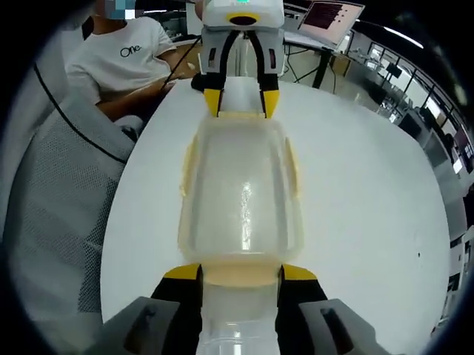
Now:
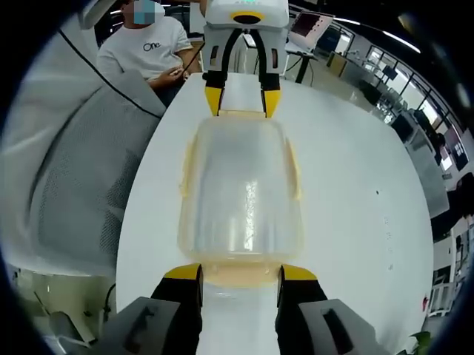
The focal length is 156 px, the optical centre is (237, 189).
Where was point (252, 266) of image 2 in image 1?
moved
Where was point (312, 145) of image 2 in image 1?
[363, 210]
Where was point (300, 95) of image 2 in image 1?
[331, 110]
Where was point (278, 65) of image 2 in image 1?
moved
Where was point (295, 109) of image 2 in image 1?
[333, 139]
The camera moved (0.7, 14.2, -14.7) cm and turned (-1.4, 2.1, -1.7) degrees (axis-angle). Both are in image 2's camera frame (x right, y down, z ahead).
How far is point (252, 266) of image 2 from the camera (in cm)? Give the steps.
Same point in image 1: it moved, so can't triangulate
Estimated depth ≈ 11.2 cm
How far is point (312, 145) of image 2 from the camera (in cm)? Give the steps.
Same point in image 1: (363, 210)
Lens distortion: too large to triangulate
Estimated depth ≈ 34.1 cm
